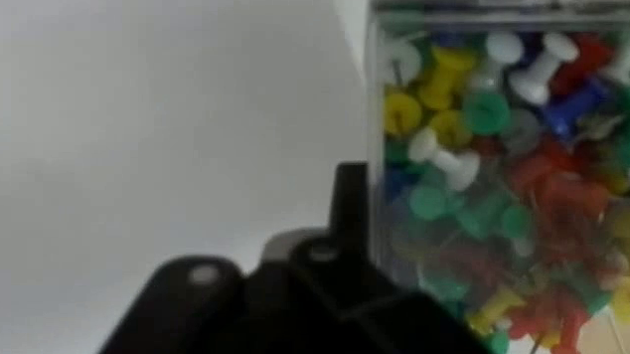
Taking 30 cm as the threshold, is the point at (128, 133) beyond it from the camera?
Answer:
No
Taking 6.5 cm as the threshold, is the point at (511, 319) beyond it from the camera?
Answer:
Yes
Taking 31 cm as the threshold, is the point at (245, 81) beyond it from the camera?
Answer:
No
Taking 30 cm as the threshold, is the point at (325, 194) beyond it from the camera?
Answer:
No
Taking 22 cm as the threshold, is the point at (421, 220) beyond it from the camera?
Answer:
No
Taking 9.8 cm as the threshold, is the point at (266, 149) beyond it from the camera?
Answer:
Yes
Depth to the point at (48, 159), please. Use centimetres. Answer in a sentence.
Answer:
I'd estimate 20.4 cm.
